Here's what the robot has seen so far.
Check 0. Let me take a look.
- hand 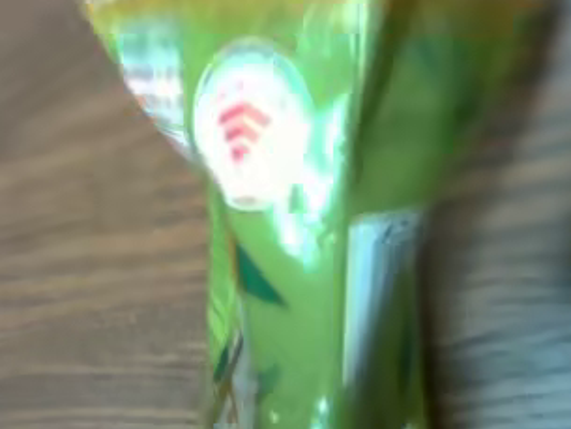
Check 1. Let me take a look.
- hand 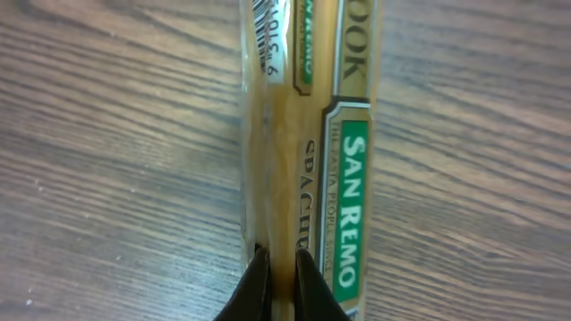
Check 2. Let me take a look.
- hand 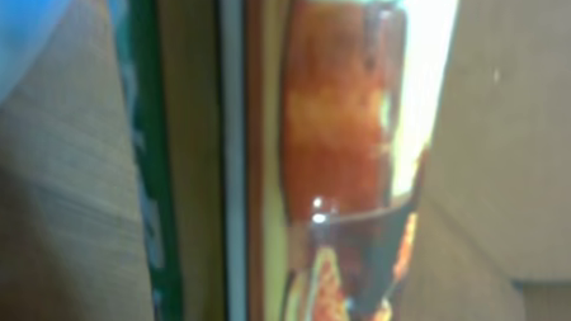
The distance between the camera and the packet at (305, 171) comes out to 61 mm.
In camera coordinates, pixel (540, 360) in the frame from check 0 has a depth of 119 mm.
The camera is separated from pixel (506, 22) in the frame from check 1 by 135 mm.
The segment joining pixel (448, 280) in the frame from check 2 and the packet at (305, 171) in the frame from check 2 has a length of 418 mm.
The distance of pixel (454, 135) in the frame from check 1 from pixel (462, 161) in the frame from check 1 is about 14 mm.
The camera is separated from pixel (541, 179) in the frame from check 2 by 430 mm.
